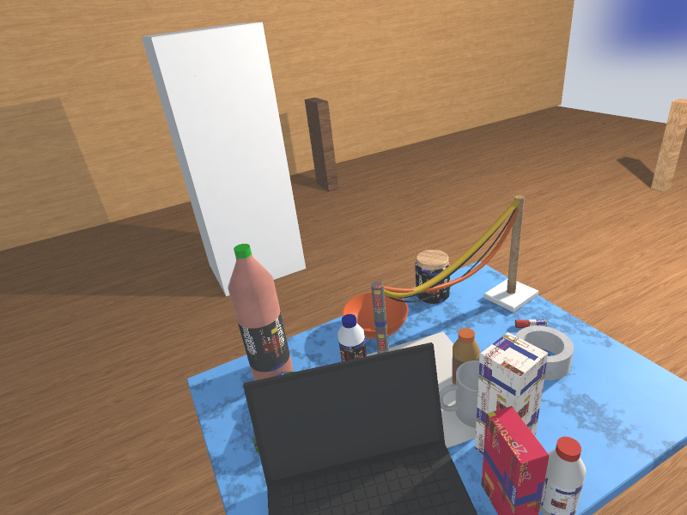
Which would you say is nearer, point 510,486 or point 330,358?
point 510,486

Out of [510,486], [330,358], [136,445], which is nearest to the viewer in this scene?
[510,486]

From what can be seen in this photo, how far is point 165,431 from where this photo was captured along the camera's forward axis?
6.021 feet

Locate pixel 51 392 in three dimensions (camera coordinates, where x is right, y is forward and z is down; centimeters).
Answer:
(-136.0, 210.7, 63.1)

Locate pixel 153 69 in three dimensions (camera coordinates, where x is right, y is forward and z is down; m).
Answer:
(-0.972, 2.309, -0.959)

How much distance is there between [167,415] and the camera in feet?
6.26

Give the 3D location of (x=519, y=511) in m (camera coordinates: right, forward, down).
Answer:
(0.241, 0.617, 0.348)

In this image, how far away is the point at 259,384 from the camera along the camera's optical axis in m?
0.70

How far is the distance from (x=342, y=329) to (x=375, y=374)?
8.39 inches

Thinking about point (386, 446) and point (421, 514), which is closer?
point (421, 514)

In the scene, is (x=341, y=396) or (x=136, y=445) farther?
(x=136, y=445)

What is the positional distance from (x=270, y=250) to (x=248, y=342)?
5.868 feet

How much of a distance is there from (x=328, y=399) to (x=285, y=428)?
8.3cm

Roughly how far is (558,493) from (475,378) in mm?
249

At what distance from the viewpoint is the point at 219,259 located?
2.54 m

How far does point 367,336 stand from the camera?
100.8cm

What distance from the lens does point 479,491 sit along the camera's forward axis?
708mm

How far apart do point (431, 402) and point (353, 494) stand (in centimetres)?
19.0

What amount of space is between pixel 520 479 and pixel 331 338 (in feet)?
1.83

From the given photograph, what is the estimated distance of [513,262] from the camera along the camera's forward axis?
1070 millimetres

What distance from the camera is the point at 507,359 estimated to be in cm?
64.9

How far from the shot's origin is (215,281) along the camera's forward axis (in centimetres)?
282.5

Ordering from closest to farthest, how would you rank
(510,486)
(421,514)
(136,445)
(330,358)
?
(510,486) → (421,514) → (330,358) → (136,445)
